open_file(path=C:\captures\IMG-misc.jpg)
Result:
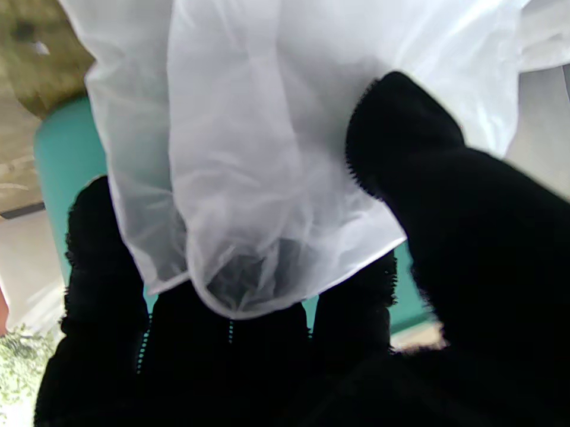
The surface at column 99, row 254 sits 0.09m from the camera.
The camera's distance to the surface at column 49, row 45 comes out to 0.10m.
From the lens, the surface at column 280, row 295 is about 0.10m away.
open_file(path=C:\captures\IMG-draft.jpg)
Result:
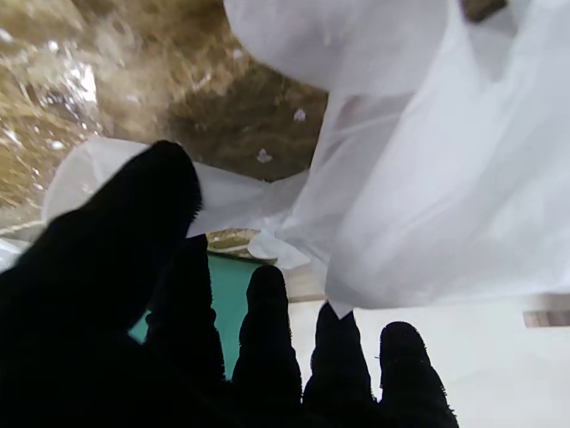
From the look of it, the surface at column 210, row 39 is 0.09m from the camera.
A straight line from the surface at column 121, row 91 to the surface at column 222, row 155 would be 0.04m long.
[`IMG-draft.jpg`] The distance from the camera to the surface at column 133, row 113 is 0.11m.
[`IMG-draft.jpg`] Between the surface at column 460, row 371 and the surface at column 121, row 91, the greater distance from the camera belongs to the surface at column 460, row 371.
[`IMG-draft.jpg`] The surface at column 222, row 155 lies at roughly 0.13m from the camera.
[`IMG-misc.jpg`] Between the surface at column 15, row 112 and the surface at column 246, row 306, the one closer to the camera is the surface at column 246, row 306.
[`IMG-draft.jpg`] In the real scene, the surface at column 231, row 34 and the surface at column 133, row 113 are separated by 0.05m, point to point.
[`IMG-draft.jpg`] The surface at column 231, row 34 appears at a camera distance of 0.08m.
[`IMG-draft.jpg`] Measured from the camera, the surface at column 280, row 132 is 0.12m away.
